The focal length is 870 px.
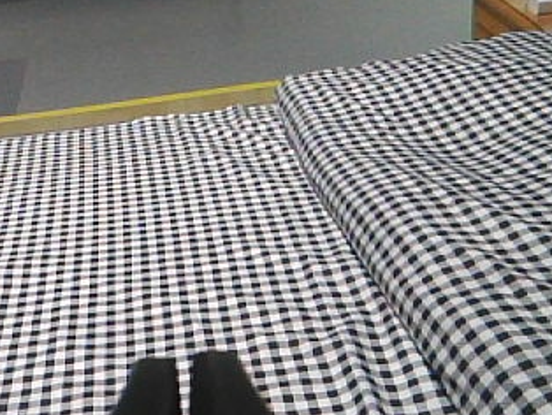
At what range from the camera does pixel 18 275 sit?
102.5cm

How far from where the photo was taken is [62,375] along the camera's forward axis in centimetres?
84.6

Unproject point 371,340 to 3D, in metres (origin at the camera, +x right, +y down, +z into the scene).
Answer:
(0.092, 0.130, 0.868)

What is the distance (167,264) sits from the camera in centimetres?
102.7

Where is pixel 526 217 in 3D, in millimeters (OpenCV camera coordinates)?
(254, 10, 928)

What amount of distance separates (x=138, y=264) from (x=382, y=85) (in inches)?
19.77

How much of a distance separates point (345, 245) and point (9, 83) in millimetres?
2614

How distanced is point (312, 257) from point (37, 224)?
380 mm

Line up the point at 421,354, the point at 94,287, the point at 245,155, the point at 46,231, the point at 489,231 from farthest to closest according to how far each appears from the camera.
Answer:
1. the point at 245,155
2. the point at 46,231
3. the point at 94,287
4. the point at 489,231
5. the point at 421,354

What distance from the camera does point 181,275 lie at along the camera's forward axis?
100.4 cm

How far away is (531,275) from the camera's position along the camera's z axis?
0.83m

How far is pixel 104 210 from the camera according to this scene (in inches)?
45.88

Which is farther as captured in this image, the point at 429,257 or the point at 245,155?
the point at 245,155

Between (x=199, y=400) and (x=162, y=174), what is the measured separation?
1.17 meters

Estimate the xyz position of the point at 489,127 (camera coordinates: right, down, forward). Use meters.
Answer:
(0.270, -0.102, 1.152)

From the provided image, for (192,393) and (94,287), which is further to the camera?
(94,287)

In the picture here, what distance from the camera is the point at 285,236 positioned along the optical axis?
3.492 ft

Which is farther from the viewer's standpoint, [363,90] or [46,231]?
[363,90]

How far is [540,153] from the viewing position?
1062mm

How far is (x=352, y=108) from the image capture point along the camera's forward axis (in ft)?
4.18

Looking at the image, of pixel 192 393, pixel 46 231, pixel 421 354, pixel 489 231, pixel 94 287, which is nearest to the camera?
pixel 192 393

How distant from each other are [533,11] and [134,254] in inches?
43.59

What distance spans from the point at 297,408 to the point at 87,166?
64.8 cm
